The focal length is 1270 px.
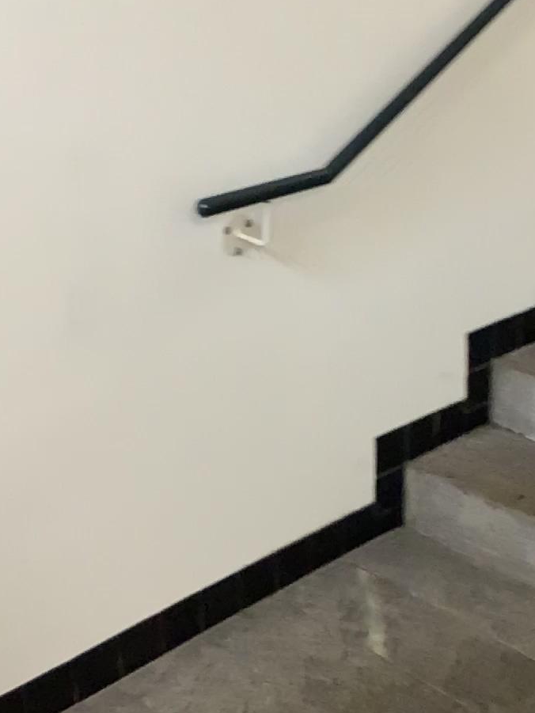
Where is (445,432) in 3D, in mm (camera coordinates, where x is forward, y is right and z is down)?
(2912, 412, 176)

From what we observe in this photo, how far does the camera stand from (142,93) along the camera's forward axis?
2.12 m

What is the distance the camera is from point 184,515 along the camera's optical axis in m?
2.46

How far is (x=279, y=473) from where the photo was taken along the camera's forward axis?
262cm

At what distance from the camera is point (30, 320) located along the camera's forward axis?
6.86 ft

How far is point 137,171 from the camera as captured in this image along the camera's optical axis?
2.16 m

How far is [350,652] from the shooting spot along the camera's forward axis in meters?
2.46

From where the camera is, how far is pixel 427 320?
280cm

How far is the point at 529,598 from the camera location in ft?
8.53

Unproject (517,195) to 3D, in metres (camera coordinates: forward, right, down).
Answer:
(2.92, 0.58, -0.38)

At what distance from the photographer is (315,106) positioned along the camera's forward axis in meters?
2.40
